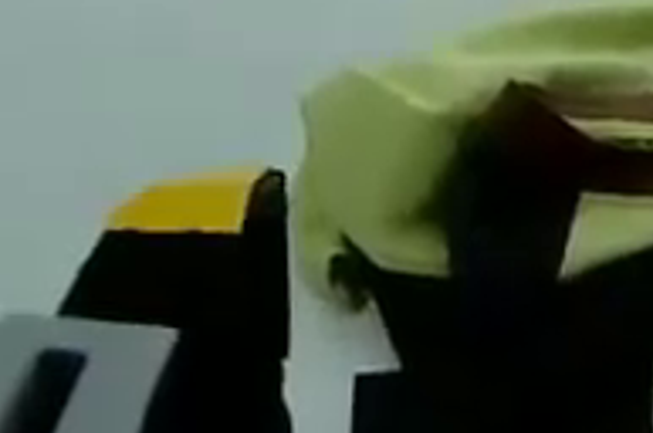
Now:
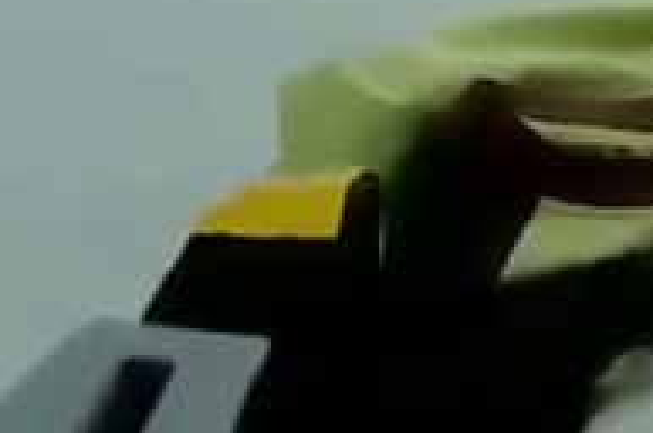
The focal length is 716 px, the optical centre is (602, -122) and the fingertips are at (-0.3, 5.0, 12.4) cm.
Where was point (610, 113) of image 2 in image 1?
[627, 108]
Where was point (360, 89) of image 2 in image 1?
[399, 99]
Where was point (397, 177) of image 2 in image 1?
[443, 179]
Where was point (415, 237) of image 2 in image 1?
[472, 242]
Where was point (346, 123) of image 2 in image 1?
[390, 132]
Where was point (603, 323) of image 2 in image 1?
out of view
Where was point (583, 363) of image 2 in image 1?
[648, 350]
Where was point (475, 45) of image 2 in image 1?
[497, 50]
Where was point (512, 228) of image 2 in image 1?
[563, 223]
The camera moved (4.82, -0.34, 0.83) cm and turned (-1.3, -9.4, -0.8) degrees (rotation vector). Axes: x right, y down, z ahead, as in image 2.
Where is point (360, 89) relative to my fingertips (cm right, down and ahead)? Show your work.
Same point in image 1: (399, 99)
Lens distortion: large, but it has little effect on this depth
Corrected for the turn = (399, 99) rotated by (1.3, 9.4, 0.8) degrees = (519, 73)
Parallax in x = 519 - 360 = 159 px
Pixels from centre = 519 - 602 = -83 px
Depth = (focal length * move right - pixels from centre * move ahead) / parallax = (716 * 4.82 - (-83) * 0.83) / 159 = (3451.12 - (-68.89)) / 159 = 3520.01 / 159 = 22.1 cm
Right of the camera ≈ -8.0 cm
Down from the camera ≈ 7.0 cm
Offset = (right, down, depth) - fingertips = (-8.0, 7.0, 22.1) - (-0.3, 5.0, 12.4) = (-7.7, 2.0, 9.7) cm
Between the fingers? no
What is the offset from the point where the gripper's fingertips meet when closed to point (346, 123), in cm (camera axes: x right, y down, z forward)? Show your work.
Same point in image 1: (390, 132)
Lens distortion: large, but it has little effect on this depth
Corrected for the turn = (390, 132) rotated by (1.3, 9.4, 0.8) degrees = (511, 104)
Parallax in x = 511 - 346 = 165 px
Pixels from centre = 511 - 602 = -91 px
Depth = (focal length * move right - pixels from centre * move ahead) / parallax = (716 * 4.82 - (-91) * 0.83) / 165 = (3451.12 - (-75.53)) / 165 = 3526.65 / 165 = 21.4 cm
Right of the camera ≈ -8.4 cm
Down from the camera ≈ 8.0 cm
Offset = (right, down, depth) - fingertips = (-8.4, 8.0, 21.4) - (-0.3, 5.0, 12.4) = (-8.1, 3.0, 9.0) cm
Between the fingers? no
